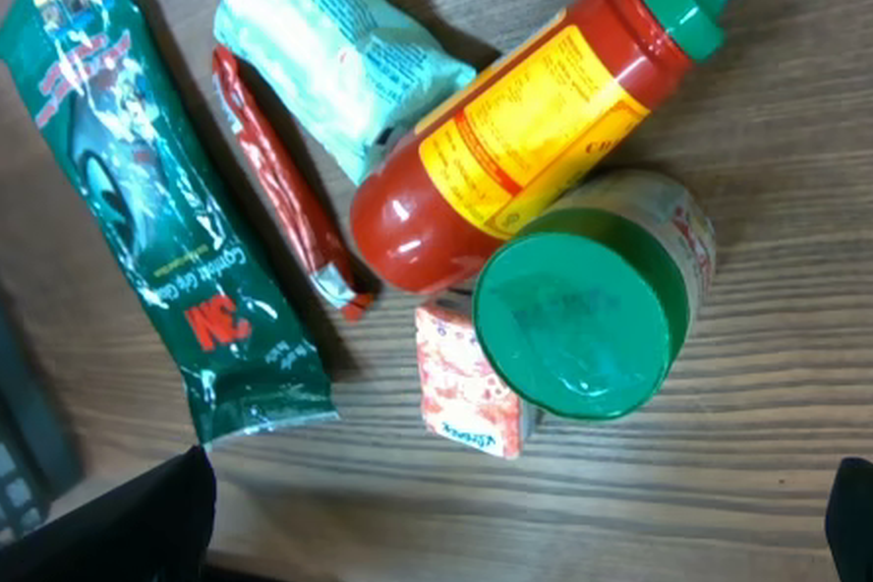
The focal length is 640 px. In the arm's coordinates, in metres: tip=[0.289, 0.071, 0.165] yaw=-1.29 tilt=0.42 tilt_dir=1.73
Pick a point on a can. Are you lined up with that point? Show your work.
Can: pixel (594, 284)
Going straight down, the gripper lands at: (685, 226)
Gap right in the picture ≈ -0.019 m
Gap up in the picture ≈ -0.009 m
Picture right, in the arm's axes = (cos(yaw), sin(yaw)) = (cos(-1.29), sin(-1.29)) = (0.277, -0.961)
Picture up, in the arm's axes = (-sin(yaw), cos(yaw)) = (0.961, 0.277)
Move = gap right · picture right + gap up · picture up = -0.019 · (0.277, -0.961) + (-0.009) · (0.961, 0.277) = (-0.014, 0.016) m
New position = tip + move = (0.289, 0.071) + (-0.014, 0.016) = (0.275, 0.087) m
Length of the move = √((-0.014)² + 0.016²) = 0.021 m
Lined up (within 0.02 m)? 0.021 ≥ 0.02, so no
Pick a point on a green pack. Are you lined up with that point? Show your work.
Green pack: pixel (75, 48)
Going straight down, the gripper lands at: (685, 226)
Gap right in the picture ≈ -0.343 m
Gap up in the picture ≈ 0.042 m
Picture right, in the arm's axes = (cos(yaw), sin(yaw)) = (cos(-1.29), sin(-1.29)) = (0.277, -0.961)
Picture up, in the arm's axes = (-sin(yaw), cos(yaw)) = (0.961, 0.277)
Move = gap right · picture right + gap up · picture up = -0.343 · (0.277, -0.961) + 0.042 · (0.961, 0.277) = (-0.055, 0.341) m
New position = tip + move = (0.289, 0.071) + (-0.055, 0.341) = (0.234, 0.412) m
Length of the move = √((-0.055)² + 0.341²) = 0.345 m
Lined up (within 0.02 m)? 0.345 ≥ 0.02, so no
